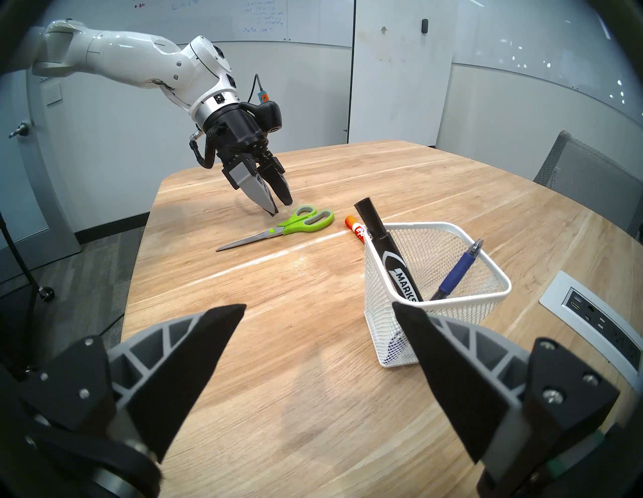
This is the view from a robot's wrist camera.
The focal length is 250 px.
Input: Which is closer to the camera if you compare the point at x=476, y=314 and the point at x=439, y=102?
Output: the point at x=476, y=314
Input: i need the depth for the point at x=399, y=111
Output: 7.1 feet
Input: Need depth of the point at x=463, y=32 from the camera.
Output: 6.4 feet
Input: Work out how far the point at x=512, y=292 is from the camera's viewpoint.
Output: 1.0 feet
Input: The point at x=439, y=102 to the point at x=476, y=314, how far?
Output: 9.4 feet
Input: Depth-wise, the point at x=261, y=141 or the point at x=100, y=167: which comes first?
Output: the point at x=261, y=141
